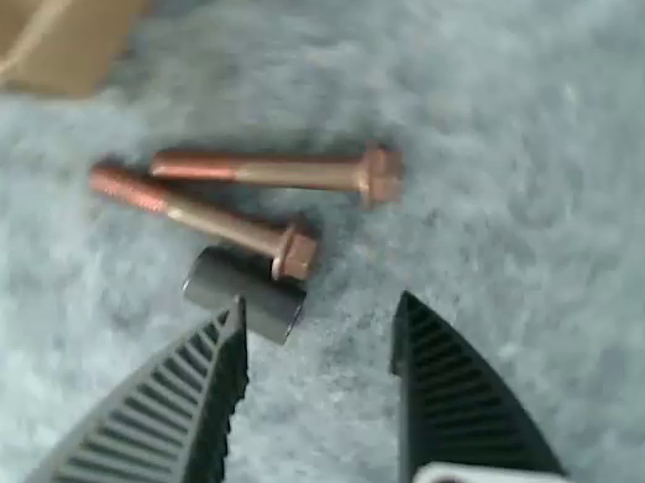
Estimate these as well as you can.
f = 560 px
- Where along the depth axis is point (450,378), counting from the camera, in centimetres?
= 10.7
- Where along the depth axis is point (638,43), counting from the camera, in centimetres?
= 14.3
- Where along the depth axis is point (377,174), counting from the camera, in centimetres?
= 15.3
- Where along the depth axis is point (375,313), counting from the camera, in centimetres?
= 16.8
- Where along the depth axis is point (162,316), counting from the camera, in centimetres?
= 17.8
